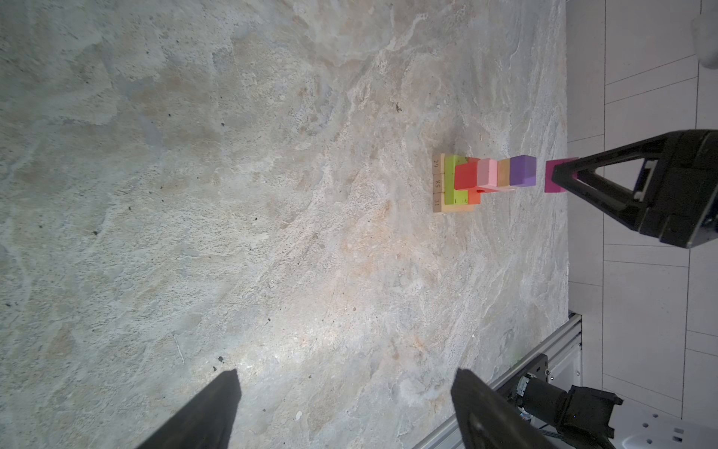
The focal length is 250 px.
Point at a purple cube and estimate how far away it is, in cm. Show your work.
Pixel: (522, 175)
Opposite edges: (522, 186), (523, 155)
Size in the image = √((523 - 522)² + (186 - 155)²) = 31 px
Real size ≈ 3.3 cm
Distance = focal length · real size / size in the image = 250 · 3.3 / 31 = 26.6 cm
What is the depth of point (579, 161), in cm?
22.4
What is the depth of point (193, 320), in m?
0.211
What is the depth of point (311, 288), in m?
0.265
